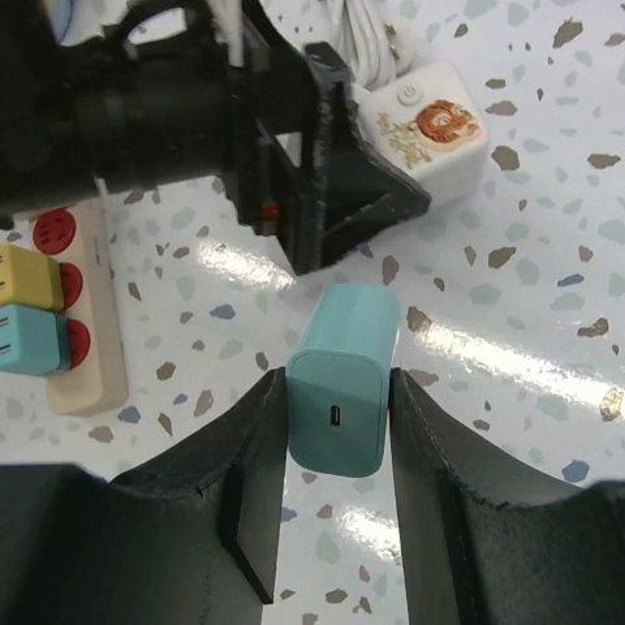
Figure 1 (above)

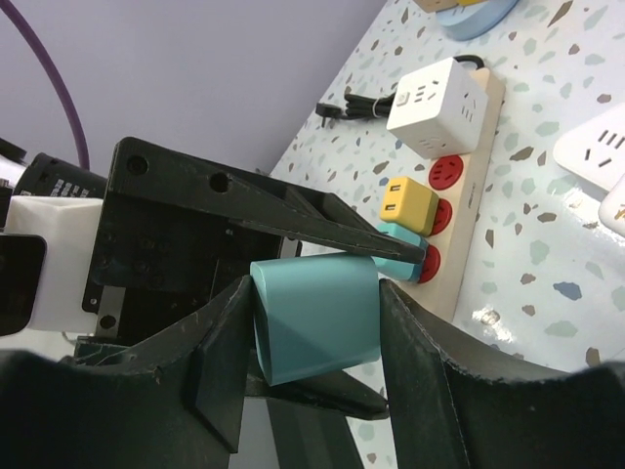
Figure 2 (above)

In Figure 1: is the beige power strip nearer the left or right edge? left
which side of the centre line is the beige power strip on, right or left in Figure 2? right
